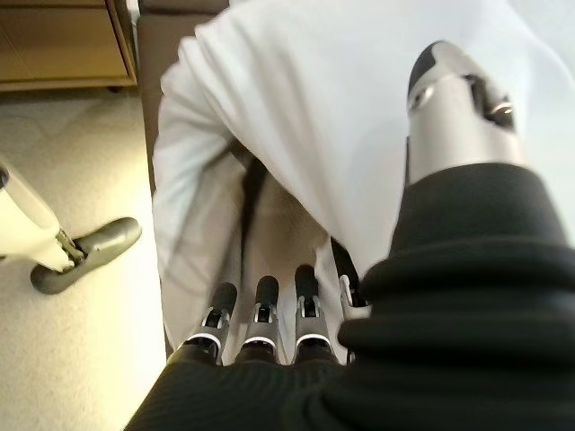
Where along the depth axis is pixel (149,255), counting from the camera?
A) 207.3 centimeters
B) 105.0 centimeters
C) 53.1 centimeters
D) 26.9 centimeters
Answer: C
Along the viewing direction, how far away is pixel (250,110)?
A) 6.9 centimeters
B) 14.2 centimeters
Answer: B
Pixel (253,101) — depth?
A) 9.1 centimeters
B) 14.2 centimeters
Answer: B
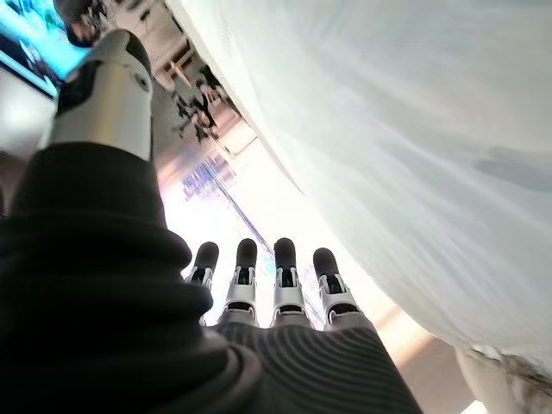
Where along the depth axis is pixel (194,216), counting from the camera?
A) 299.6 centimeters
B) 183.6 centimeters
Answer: A
